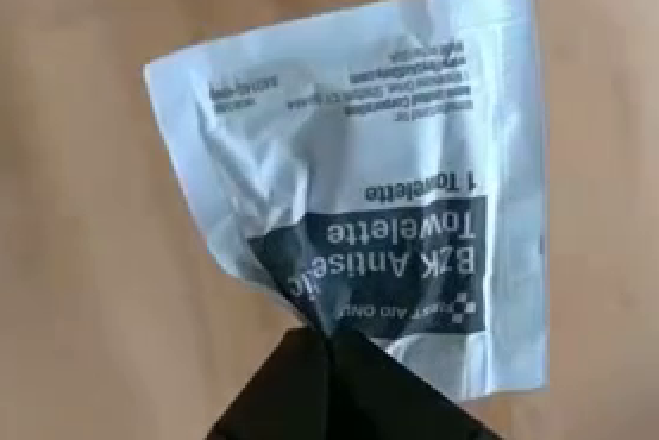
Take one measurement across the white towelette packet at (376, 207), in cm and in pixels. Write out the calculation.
True span: about 4.6 cm
Opposite edges: (206, 236), (544, 179)
Span in the image = sqrt((544 - 206)^2 + (236 - 179)^2) = 343 px
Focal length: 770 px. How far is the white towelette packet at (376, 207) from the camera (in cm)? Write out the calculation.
Depth = focal length * true span / span in the image = 770 * 4.6 / 343 = 10.3 cm
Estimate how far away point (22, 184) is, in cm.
13.9
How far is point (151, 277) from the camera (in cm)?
14.9
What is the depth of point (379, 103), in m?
0.096
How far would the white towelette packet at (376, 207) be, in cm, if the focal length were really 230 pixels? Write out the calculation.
Depth = focal length * true span / span in the image = 230 * 4.6 / 343 = 3.1 cm
